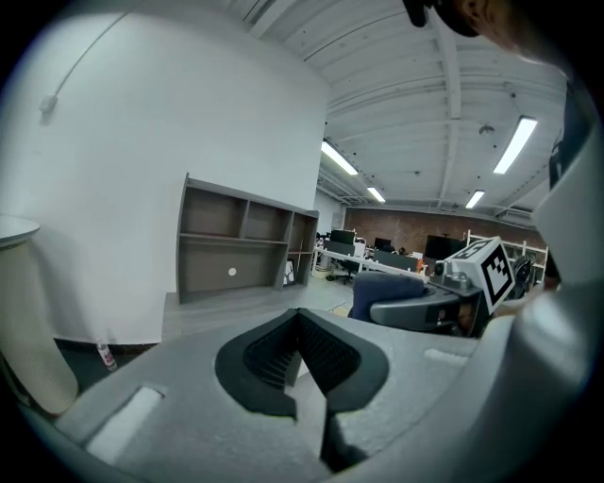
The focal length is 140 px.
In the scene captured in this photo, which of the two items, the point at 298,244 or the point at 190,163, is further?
the point at 298,244

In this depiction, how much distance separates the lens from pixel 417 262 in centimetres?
218.1

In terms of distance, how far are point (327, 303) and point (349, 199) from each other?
522.3 cm

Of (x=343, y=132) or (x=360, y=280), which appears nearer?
(x=360, y=280)

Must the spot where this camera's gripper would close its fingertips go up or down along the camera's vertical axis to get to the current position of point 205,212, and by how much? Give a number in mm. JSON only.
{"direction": "up", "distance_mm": 199}

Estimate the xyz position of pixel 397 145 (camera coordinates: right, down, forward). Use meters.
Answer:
(1.887, -1.836, 2.169)

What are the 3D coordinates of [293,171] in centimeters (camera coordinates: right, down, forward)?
(-5.5, -54.0, 105.9)

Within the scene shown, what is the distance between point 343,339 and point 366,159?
3.840m

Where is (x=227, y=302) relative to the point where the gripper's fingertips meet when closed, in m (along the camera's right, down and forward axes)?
(-0.400, 0.284, 0.571)

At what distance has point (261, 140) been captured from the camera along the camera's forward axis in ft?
2.743

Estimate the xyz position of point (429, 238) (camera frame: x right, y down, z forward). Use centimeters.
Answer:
(471.4, -5.2, 417.8)

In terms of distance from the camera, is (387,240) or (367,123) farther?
(387,240)

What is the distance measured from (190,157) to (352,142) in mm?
2943

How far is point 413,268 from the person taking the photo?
7.241 ft

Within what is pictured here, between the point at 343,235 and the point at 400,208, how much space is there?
355.1cm

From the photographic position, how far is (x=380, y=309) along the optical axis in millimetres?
136

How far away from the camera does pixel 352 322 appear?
3.23 inches

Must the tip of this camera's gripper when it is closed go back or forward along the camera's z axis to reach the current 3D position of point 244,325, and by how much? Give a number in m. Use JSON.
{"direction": "back", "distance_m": 0.033}

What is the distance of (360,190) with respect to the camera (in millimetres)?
4743

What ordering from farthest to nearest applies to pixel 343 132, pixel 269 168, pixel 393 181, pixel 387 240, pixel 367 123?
1. pixel 387 240
2. pixel 393 181
3. pixel 343 132
4. pixel 367 123
5. pixel 269 168

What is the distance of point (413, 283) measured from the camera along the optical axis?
0.143m

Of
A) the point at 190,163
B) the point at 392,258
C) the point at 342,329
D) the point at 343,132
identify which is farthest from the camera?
the point at 392,258

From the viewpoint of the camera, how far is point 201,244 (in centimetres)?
68.7

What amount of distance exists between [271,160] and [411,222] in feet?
19.796

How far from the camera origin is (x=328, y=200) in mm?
5309

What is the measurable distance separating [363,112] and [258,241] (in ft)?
8.036

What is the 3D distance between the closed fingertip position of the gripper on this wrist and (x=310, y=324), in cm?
2.2
